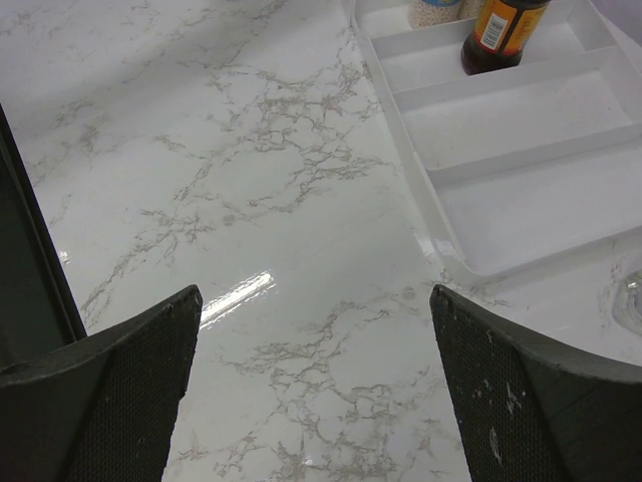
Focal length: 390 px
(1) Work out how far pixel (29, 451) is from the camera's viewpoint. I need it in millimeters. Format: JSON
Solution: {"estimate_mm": 63}
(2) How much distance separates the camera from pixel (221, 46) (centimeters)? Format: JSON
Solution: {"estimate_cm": 48.9}
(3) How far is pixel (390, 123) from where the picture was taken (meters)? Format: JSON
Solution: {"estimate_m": 0.431}
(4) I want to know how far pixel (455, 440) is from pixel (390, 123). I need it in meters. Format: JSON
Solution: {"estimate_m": 0.317}
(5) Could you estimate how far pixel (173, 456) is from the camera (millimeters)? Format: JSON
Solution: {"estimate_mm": 329}
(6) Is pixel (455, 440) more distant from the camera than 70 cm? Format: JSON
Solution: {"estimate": false}
